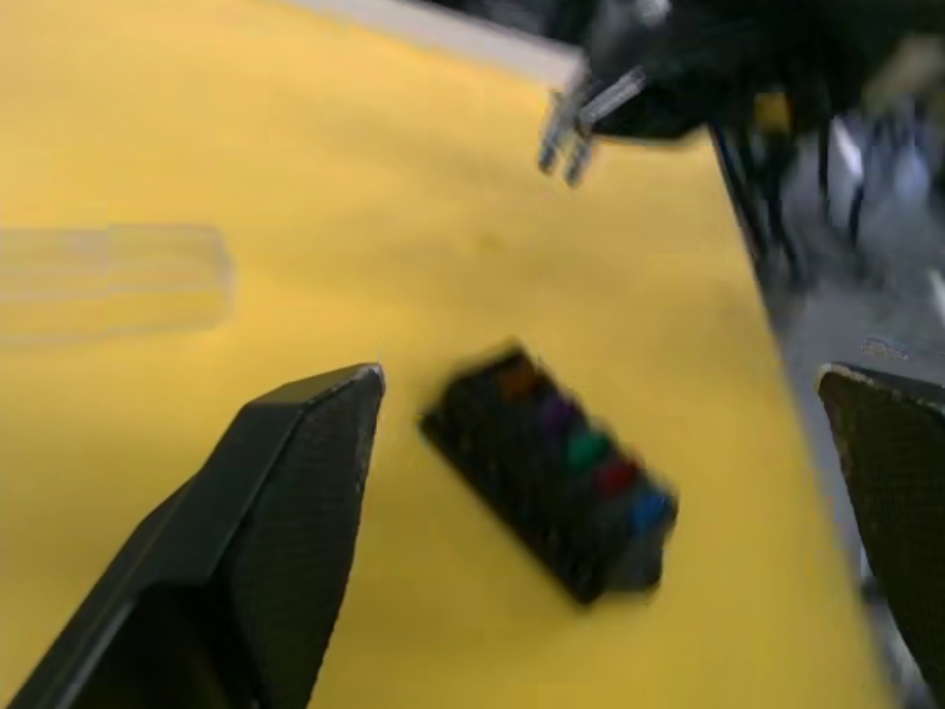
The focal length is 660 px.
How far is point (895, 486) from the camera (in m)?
0.081
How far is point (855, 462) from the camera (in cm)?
9.1
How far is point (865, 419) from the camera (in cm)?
8.9
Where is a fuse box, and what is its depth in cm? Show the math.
Pixel: (552, 469)
Endpoints: (454, 376), (658, 580)
Size in pixels = sqrt((658 - 454)^2 + (580 - 376)^2) = 288 px
Actual size: about 10.6 cm
Depth = focal length * actual size / size in pixels = 660 * 10.6 / 288 = 24.3 cm
